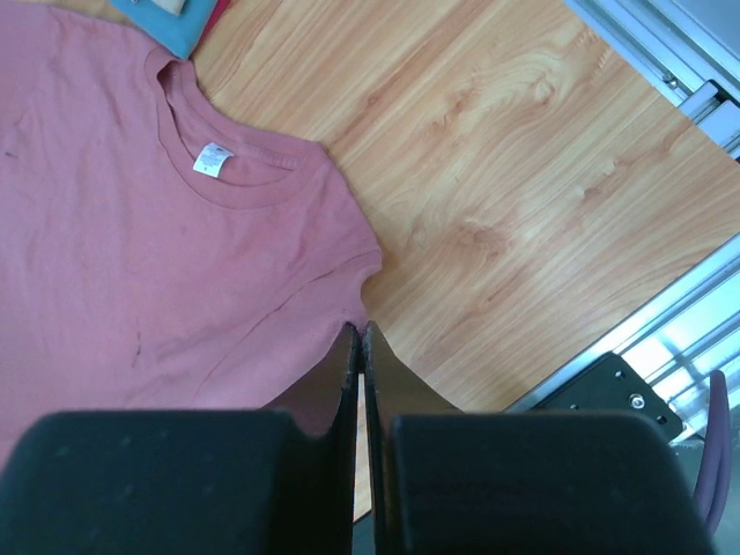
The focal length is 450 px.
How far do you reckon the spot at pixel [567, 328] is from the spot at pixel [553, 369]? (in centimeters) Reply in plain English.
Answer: The Euclidean distance from the spot at pixel [567, 328] to the spot at pixel [553, 369] measures 3.3 cm.
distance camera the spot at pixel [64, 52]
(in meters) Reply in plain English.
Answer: In camera coordinates, the spot at pixel [64, 52] has a depth of 0.451 m.
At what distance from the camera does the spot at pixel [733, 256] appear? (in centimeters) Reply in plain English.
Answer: Seen from the camera, the spot at pixel [733, 256] lies at a depth of 30.3 cm.
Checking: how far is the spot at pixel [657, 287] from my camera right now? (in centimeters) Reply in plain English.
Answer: From where the picture was taken, the spot at pixel [657, 287] is about 31.8 cm away.
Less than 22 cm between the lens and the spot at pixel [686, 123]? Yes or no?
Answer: No.
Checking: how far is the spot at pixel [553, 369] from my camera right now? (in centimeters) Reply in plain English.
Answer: In camera coordinates, the spot at pixel [553, 369] has a depth of 34.0 cm.
